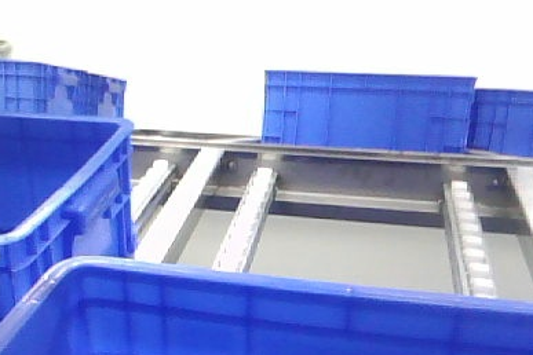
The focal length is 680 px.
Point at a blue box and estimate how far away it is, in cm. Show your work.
Location: (373, 112)
Edges: (265, 108), (469, 115)
Span in pixels = √((469 - 265)² + (115 - 108)²) = 204 px
Real span ≈ 40.8 cm
Distance = focal length · real span / span in pixels = 680 · 40.8 / 204 = 136.0 cm
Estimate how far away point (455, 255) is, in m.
0.89
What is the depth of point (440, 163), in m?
1.07
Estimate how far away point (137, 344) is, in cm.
52.1
